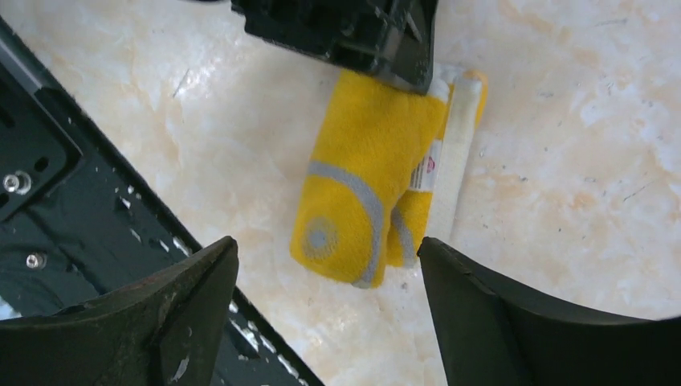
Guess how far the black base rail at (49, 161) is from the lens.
8.3 inches
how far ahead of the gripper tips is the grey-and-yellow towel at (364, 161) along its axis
1.6 inches
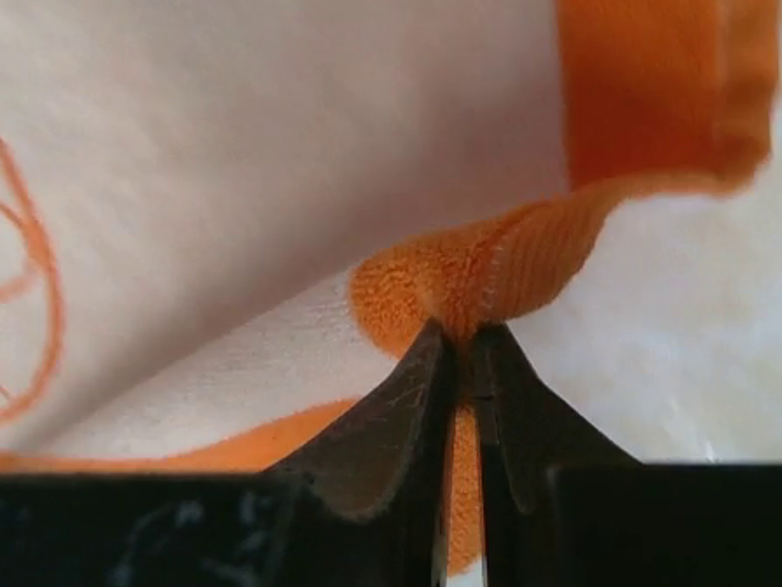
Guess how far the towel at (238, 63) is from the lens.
8.2 inches
